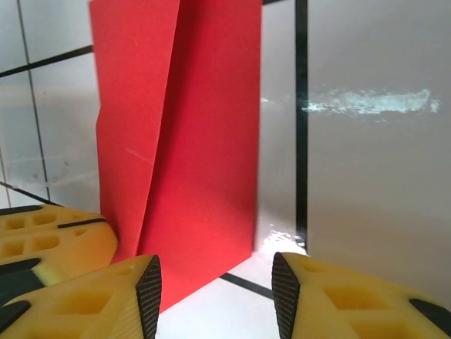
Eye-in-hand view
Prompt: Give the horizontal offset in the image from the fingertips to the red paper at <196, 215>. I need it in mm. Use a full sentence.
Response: Compared with the fingertips, the red paper at <196, 215> sits off to the side by 8 millimetres to the left.

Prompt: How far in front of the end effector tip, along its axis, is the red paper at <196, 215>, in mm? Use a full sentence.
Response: Along where the gripper points, the separation between its tips and the red paper at <196, 215> is 36 millimetres.

